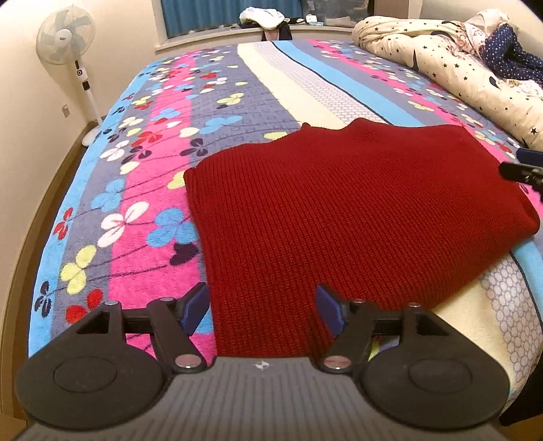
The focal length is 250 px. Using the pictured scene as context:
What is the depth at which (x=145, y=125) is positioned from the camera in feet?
1.674

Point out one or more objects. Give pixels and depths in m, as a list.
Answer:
- striped flowery blanket (142, 190): 0.344 m

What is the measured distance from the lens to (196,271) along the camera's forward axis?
0.248 meters

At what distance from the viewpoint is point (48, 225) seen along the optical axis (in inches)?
39.46

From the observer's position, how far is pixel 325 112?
48.8cm

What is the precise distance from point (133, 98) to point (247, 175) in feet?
2.220

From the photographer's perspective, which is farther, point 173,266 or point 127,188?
point 127,188

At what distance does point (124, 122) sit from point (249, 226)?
537 millimetres

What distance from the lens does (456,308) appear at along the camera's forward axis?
0.195 m

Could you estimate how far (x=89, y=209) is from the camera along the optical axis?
0.327 metres

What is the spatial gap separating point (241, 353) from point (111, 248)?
0.207 metres

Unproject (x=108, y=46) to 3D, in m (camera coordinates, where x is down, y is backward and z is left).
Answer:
(-1.325, -1.234, 1.157)

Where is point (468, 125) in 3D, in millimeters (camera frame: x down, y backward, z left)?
(-286, -501, -577)

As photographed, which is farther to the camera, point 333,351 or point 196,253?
point 196,253

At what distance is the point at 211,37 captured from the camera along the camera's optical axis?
153.3 cm

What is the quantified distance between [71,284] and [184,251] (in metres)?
0.159

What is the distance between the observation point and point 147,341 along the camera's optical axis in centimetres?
19.4
